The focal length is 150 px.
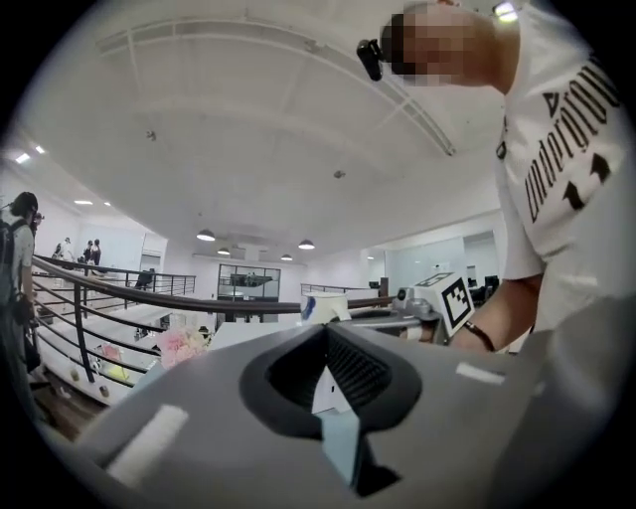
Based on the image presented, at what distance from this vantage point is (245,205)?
162.26 inches

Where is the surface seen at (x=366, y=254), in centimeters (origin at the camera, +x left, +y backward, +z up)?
(-149.3, -464.6, -7.3)

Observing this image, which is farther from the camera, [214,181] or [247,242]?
[247,242]

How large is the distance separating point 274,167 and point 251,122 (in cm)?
109.3

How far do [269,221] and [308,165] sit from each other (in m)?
2.762

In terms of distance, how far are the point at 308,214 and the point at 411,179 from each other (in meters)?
3.096

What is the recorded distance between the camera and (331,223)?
5.341 m

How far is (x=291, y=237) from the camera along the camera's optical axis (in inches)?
250.72

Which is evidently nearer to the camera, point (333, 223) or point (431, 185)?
point (431, 185)

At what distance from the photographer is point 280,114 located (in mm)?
1810

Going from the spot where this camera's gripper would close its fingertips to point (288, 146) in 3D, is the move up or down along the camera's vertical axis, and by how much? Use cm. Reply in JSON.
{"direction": "up", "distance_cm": 202.9}

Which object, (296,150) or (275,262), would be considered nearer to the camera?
(296,150)

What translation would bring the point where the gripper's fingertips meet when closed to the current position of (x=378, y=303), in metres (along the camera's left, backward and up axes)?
(-0.528, -1.165, -0.423)

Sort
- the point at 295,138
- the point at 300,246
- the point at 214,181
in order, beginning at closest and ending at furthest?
the point at 295,138 < the point at 214,181 < the point at 300,246

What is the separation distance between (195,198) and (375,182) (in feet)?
16.281

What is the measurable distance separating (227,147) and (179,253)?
562.2cm

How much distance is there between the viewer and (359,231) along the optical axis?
415.0 centimetres

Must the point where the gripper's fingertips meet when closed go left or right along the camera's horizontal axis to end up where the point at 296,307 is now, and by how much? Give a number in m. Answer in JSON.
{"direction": "left", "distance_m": 0.169}

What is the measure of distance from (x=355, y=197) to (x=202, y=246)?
6.915 m

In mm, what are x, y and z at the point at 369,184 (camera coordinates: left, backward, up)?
(-1234, -3431, 1673)

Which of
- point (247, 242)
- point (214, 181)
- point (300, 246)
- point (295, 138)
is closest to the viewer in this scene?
point (295, 138)

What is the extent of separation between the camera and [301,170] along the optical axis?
9.986ft

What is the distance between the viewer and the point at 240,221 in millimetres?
4981

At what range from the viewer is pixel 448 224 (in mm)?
2124

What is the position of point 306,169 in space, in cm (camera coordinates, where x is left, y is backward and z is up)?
(28.0, -303.0, 180.3)

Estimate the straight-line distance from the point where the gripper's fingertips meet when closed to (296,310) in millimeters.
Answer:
990

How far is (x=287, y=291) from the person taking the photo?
25.036 feet
